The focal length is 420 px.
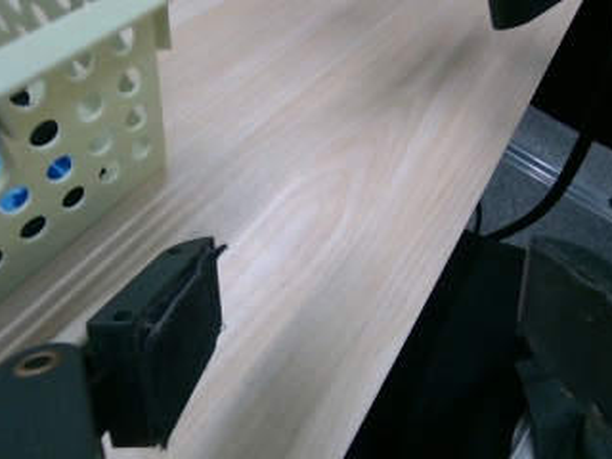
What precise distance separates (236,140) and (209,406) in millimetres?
118

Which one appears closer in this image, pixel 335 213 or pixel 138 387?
pixel 138 387

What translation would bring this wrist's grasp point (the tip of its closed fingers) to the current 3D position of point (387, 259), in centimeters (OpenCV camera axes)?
(1.7, 0.5, 6.7)

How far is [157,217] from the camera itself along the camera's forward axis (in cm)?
17.1

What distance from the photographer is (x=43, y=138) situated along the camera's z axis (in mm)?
123

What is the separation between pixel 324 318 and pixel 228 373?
0.132ft

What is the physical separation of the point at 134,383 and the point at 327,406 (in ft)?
0.31

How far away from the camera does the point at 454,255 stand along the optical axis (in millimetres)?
313

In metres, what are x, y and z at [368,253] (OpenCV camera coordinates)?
(0.027, 0.010, 0.179)

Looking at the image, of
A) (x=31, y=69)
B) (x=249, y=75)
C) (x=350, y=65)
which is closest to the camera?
(x=31, y=69)

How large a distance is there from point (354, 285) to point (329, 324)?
2.0 centimetres

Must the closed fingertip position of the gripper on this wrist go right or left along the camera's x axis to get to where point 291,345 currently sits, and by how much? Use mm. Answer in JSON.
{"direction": "left", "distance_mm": 24}

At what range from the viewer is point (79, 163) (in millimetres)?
136

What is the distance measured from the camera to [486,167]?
0.22 meters

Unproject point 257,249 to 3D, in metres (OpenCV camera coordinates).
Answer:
(-0.019, 0.008, 0.171)

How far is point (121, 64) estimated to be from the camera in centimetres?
12.3

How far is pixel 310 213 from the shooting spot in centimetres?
18.5

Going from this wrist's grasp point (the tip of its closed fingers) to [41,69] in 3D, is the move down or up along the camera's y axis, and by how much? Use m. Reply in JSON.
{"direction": "up", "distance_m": 0.041}

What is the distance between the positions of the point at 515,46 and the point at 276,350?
0.28m

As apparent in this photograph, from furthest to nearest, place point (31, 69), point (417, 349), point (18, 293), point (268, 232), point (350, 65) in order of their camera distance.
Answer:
1. point (417, 349)
2. point (350, 65)
3. point (268, 232)
4. point (18, 293)
5. point (31, 69)

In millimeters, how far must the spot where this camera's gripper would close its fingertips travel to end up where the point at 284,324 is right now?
59

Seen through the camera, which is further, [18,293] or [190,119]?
[190,119]

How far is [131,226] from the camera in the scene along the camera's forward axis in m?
0.17

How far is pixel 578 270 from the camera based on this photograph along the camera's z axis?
73mm

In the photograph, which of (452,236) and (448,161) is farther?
(448,161)

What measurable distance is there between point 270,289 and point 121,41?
9.5cm

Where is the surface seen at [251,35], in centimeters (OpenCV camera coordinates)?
(-3.1, -11.3, 24.5)
